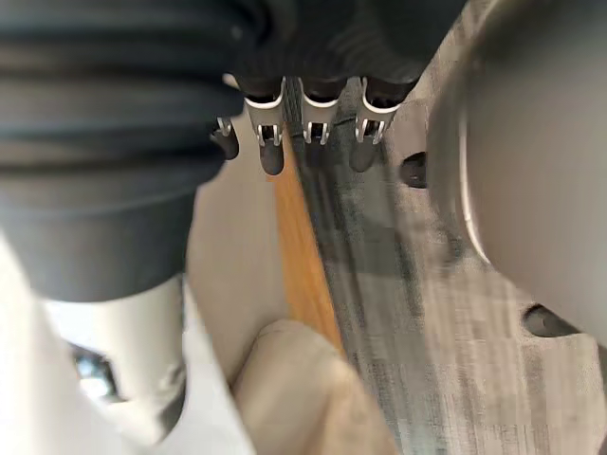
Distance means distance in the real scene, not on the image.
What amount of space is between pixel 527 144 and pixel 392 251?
42.3 cm

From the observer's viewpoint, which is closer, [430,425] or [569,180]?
[569,180]

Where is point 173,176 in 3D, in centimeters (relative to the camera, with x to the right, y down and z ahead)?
(-2.2, -1.1, 5.1)

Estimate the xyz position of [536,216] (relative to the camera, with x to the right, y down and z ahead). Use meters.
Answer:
(0.142, -0.013, 0.168)

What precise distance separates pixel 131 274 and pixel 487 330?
0.658m

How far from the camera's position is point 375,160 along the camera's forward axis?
1.820 feet

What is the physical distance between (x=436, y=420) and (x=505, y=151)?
65.4 centimetres

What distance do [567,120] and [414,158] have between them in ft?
1.290

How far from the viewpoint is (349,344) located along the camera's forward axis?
645 mm

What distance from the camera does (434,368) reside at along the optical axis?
596 mm

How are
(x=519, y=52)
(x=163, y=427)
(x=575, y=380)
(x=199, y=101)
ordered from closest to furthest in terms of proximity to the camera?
(x=199, y=101)
(x=163, y=427)
(x=519, y=52)
(x=575, y=380)

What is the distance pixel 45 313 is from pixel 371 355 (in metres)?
0.631

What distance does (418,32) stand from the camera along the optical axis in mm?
58

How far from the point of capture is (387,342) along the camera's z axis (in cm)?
61.7

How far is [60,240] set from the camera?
1.85 inches

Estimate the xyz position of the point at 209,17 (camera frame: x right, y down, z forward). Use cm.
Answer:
(-1.2, -3.2, 4.1)

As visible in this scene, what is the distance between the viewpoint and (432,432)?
62.8 centimetres

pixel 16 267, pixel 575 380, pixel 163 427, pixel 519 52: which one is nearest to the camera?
pixel 163 427

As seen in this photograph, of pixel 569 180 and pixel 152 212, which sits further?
pixel 569 180

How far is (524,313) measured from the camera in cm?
52.3

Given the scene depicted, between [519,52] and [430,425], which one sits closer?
[519,52]

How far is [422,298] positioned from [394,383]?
0.212 metres

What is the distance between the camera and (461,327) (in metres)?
0.563
